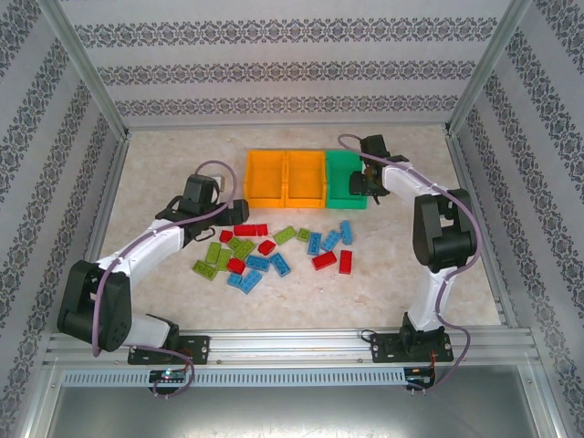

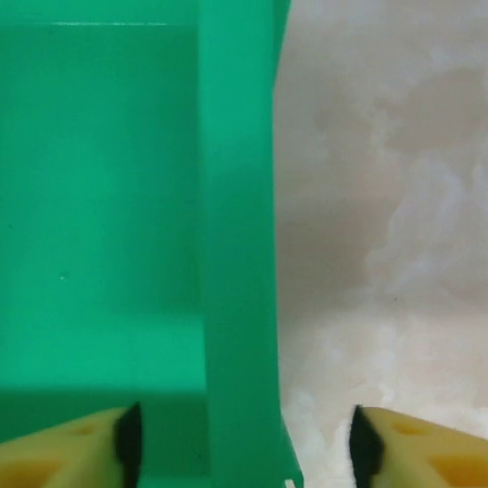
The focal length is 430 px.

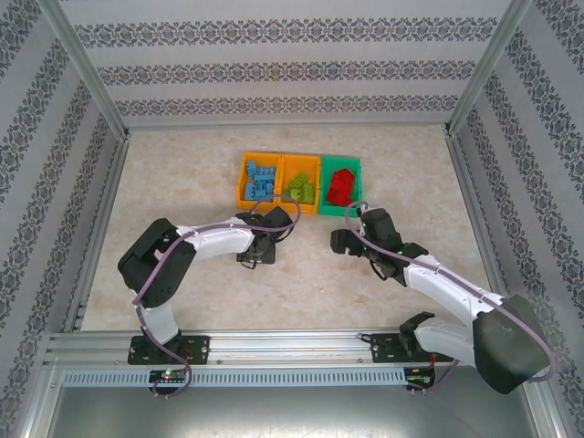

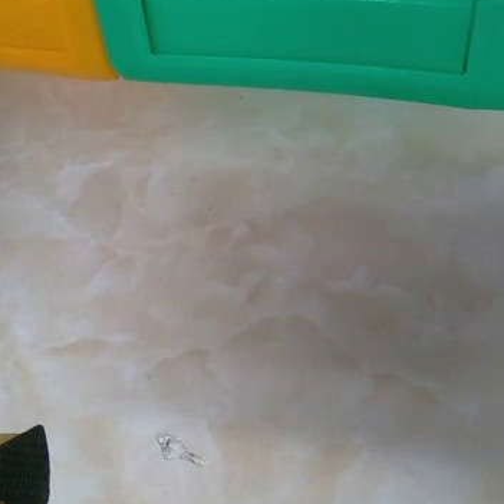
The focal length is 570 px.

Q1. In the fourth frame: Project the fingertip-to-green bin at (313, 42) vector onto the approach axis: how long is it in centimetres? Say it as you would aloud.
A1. nine centimetres

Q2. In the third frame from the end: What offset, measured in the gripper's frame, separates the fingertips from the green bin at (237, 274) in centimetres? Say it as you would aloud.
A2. zero centimetres to the left, five centimetres up, two centimetres back

